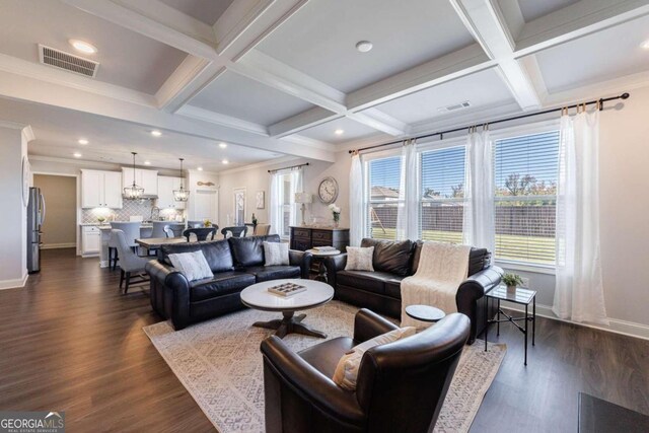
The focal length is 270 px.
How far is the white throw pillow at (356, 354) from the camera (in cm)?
120.6
